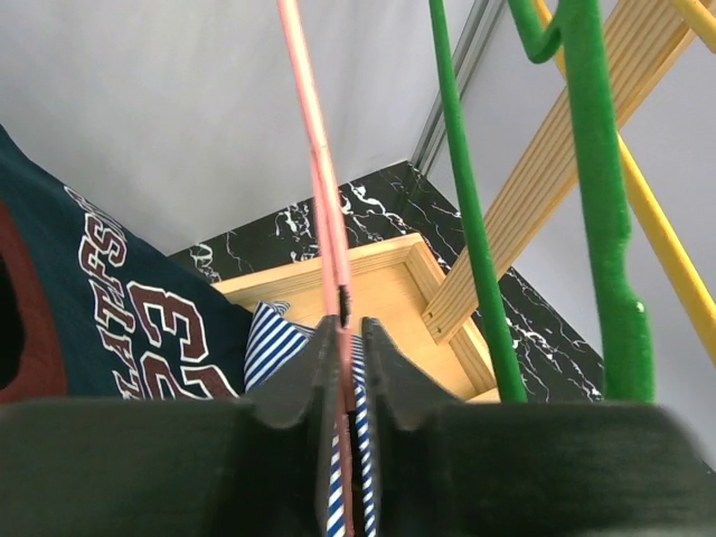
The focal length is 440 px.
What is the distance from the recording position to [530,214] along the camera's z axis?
0.358 meters

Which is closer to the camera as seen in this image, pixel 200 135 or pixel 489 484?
pixel 489 484

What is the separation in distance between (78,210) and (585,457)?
334 millimetres

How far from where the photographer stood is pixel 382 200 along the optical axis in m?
0.677

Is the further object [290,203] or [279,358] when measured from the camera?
[290,203]

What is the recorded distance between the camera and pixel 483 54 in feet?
1.903

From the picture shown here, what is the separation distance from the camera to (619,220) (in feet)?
0.312

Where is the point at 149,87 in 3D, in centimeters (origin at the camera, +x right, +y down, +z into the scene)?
(-17.9, -15.7, 36.8)

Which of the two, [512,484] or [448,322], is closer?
[512,484]

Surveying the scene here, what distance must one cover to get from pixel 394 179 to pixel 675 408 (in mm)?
506

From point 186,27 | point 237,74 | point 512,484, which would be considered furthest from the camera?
point 237,74

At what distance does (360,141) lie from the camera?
0.622 m

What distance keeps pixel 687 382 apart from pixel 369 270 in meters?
0.424

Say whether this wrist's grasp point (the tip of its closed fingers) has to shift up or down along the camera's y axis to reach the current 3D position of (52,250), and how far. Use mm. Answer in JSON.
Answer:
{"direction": "up", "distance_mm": 32}

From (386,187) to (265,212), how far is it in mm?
200

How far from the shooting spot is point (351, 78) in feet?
1.690

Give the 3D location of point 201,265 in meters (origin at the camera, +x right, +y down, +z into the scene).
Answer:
(-0.200, -0.009, 0.552)

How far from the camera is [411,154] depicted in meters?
0.739

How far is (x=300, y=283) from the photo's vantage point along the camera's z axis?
20.98 inches

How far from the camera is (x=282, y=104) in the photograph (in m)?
0.478

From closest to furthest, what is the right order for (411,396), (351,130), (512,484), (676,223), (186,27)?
(512,484), (411,396), (186,27), (676,223), (351,130)

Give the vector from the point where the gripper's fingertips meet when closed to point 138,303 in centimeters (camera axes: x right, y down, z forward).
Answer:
(-17.4, 0.5, 19.5)

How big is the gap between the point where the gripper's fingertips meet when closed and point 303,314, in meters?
0.394

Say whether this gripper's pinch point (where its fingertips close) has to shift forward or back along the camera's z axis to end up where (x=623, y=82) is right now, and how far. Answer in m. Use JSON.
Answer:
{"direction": "forward", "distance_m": 0.115}

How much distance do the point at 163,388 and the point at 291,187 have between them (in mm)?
344

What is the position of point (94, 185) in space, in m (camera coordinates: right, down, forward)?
(-0.248, -0.082, 0.405)

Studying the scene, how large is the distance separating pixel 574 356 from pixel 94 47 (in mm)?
624
